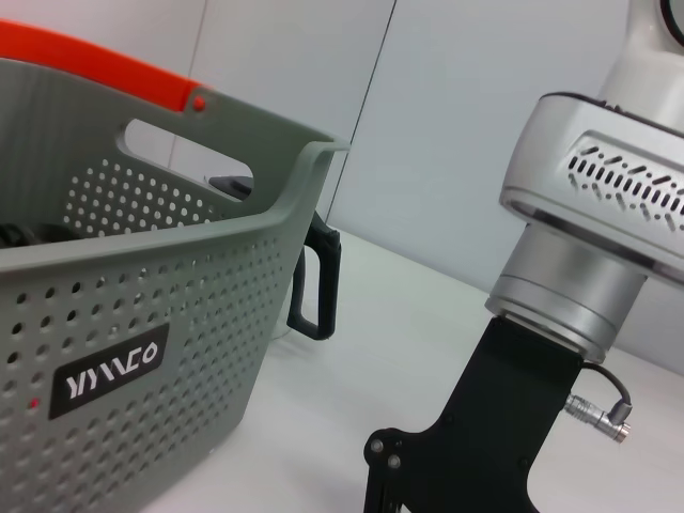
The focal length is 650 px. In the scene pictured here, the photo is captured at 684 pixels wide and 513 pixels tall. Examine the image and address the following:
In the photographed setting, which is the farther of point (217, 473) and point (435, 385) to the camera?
point (435, 385)

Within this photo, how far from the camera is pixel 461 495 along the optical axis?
281mm

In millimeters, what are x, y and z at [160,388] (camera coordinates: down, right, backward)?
(56, -76, -285)

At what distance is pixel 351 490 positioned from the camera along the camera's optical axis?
1.295 feet

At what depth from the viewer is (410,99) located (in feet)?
3.134

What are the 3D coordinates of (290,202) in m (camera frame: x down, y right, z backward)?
(-0.029, -0.022, -0.319)

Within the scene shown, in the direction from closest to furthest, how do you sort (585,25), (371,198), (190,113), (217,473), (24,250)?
(24,250), (217,473), (190,113), (585,25), (371,198)

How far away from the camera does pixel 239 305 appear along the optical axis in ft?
1.069

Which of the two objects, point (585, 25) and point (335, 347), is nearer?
point (335, 347)

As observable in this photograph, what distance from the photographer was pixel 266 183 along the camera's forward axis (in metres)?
0.415

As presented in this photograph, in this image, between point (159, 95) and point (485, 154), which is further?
point (485, 154)

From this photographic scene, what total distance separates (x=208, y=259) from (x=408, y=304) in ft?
1.689

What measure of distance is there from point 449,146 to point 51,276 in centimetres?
80.0

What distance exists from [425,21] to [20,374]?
84.7cm

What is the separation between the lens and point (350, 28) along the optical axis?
89.7 cm

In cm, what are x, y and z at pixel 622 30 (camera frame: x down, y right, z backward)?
(-28.9, 36.0, -82.3)

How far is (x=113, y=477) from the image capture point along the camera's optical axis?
0.279m

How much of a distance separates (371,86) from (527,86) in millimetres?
228

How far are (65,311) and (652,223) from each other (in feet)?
0.700

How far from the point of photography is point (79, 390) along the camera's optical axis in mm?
235

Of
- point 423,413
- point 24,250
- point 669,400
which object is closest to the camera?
point 24,250

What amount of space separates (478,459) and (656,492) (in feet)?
1.057

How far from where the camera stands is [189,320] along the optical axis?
283 millimetres
